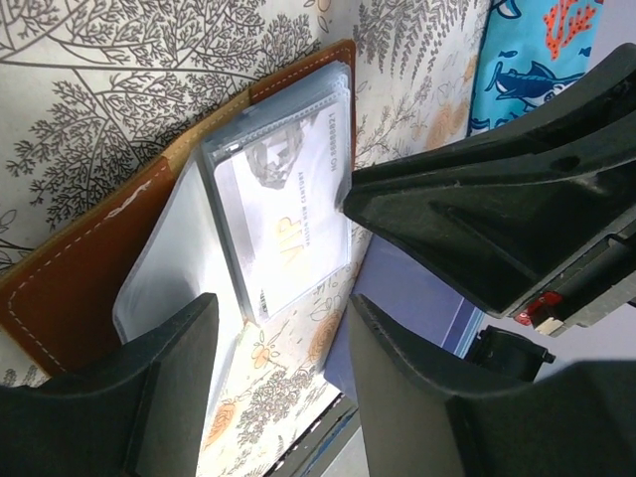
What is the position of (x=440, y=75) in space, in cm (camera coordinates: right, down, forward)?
(8.0, -10.7, 28.7)

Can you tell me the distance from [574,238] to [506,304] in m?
0.04

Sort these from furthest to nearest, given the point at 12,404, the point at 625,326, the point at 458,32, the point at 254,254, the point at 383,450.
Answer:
the point at 625,326 → the point at 458,32 → the point at 254,254 → the point at 383,450 → the point at 12,404

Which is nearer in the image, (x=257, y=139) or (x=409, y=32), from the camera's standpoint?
(x=257, y=139)

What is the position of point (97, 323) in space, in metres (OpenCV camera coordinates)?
(-0.062, 0.024, 0.115)

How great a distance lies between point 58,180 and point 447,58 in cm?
25.6

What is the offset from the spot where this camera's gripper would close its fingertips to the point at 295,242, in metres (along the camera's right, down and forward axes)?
(0.002, -0.018, 0.031)

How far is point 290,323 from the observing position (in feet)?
0.82

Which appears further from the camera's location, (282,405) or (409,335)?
(282,405)

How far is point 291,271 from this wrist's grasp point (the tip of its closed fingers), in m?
0.04

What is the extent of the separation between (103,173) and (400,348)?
0.293ft

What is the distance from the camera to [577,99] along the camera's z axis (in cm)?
16.7

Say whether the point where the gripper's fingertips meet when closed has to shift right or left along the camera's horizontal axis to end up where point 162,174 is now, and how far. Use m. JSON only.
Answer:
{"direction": "left", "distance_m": 0.032}

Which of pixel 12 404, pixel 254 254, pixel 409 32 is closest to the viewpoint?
pixel 12 404

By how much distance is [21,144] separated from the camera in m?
0.09

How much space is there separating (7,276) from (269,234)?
0.09 meters

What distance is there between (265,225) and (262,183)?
0.02 m

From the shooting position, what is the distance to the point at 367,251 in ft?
1.00

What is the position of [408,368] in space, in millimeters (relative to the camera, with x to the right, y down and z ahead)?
(17, 24, 81)

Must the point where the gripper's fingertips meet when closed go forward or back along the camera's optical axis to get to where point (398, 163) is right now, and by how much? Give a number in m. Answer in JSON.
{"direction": "forward", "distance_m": 0.033}

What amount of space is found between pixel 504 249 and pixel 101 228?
14.2 cm

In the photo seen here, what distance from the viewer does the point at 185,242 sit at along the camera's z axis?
13.0 cm

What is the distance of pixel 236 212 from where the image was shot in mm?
144

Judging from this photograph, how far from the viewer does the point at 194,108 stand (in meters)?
0.13

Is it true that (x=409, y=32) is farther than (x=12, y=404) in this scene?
Yes

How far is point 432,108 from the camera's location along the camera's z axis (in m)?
0.30

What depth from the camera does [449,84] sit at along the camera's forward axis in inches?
12.01
